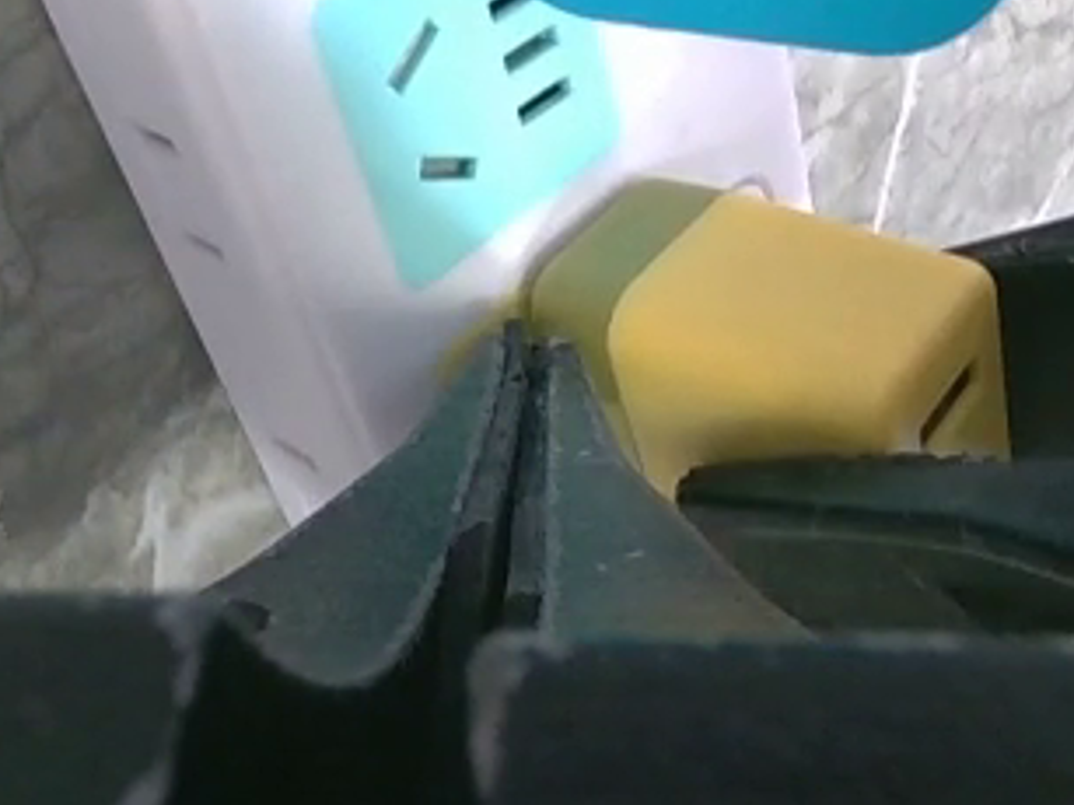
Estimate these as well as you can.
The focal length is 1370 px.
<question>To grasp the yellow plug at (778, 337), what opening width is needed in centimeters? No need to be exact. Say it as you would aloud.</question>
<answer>Four centimetres</answer>
